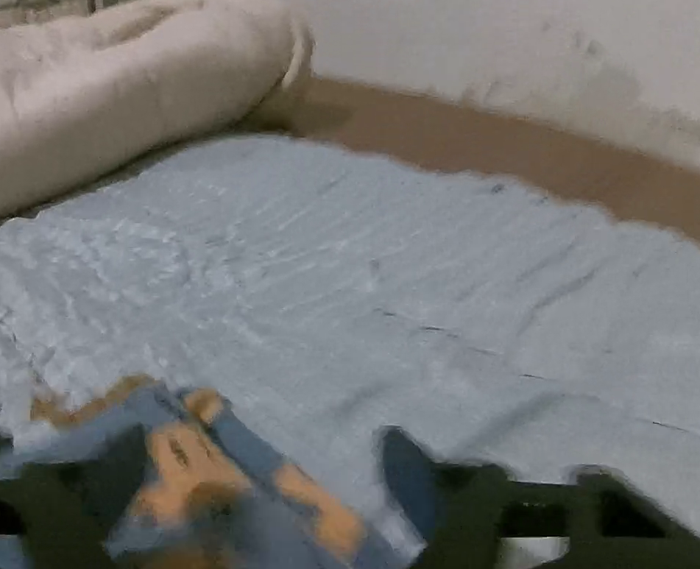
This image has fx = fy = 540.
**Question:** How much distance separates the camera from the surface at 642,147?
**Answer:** Around 120.2 cm

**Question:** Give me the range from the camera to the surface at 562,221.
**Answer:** Around 52.7 cm

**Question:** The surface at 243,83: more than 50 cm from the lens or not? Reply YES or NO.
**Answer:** YES

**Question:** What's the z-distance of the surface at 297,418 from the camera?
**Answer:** Around 26.9 cm

